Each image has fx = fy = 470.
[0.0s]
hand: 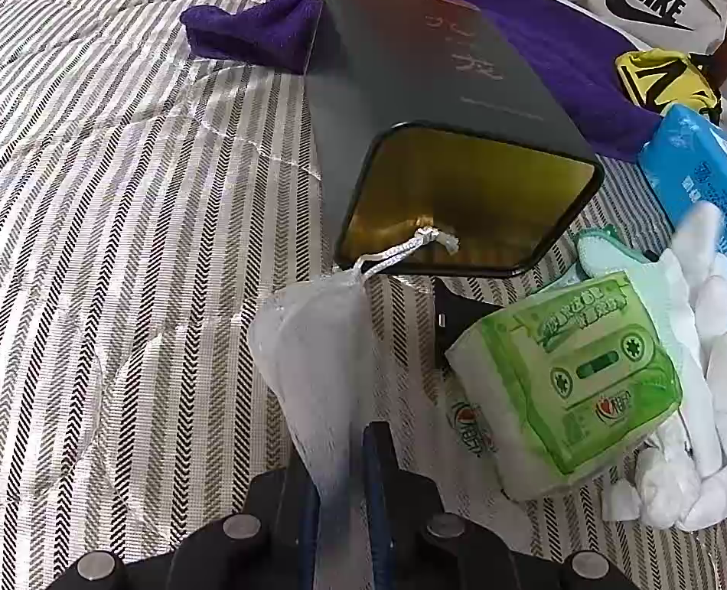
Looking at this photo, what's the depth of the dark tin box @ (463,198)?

Somewhere near 5.4 inches.

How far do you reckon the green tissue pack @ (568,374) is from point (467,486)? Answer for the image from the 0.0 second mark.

approx 1.7 inches

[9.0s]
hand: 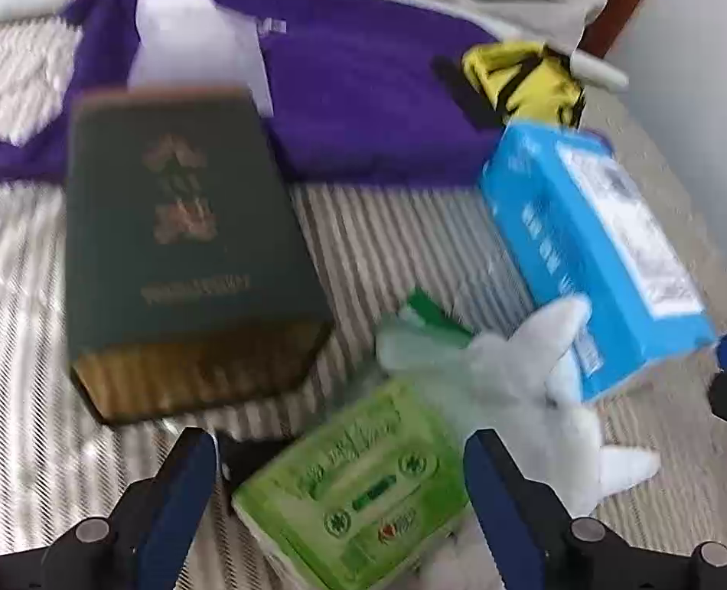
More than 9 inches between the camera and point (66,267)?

No.

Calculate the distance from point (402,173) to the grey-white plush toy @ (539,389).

I'd say 5.5 inches.

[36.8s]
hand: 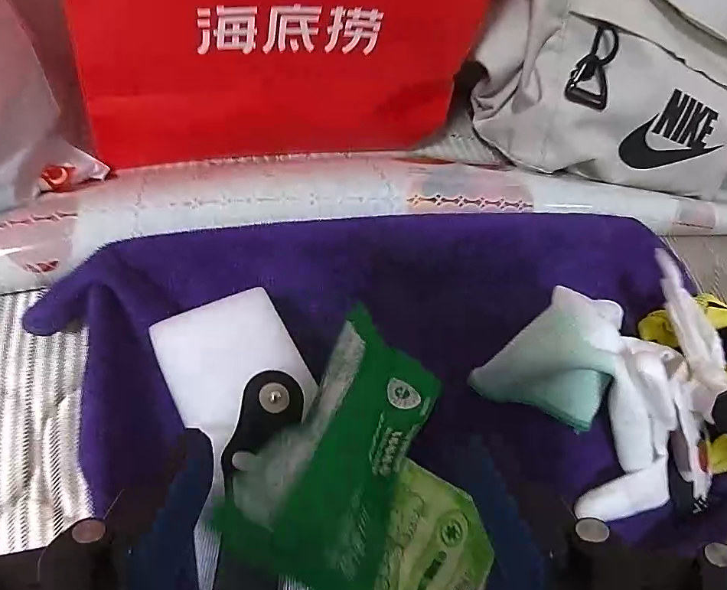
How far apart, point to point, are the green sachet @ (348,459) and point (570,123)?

Roughly 10.5 inches.

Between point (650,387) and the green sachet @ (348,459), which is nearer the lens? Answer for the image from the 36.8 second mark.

The green sachet @ (348,459) is closer to the camera.

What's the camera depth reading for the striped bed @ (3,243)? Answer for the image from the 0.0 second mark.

The camera is 5.0 inches from the striped bed @ (3,243).

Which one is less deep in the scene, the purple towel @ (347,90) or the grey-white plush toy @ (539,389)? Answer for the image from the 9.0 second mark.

The grey-white plush toy sits closer.

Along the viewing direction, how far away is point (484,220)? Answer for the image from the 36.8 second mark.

It's 9.6 inches away.

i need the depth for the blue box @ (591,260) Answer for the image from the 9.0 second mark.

Approximately 8.2 inches.

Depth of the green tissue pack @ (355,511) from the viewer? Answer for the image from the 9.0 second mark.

The depth is 5.5 inches.

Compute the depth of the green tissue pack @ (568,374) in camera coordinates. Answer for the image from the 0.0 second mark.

The camera is 5.0 inches from the green tissue pack @ (568,374).

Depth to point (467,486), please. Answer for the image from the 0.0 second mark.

The camera is 5.1 inches from point (467,486).

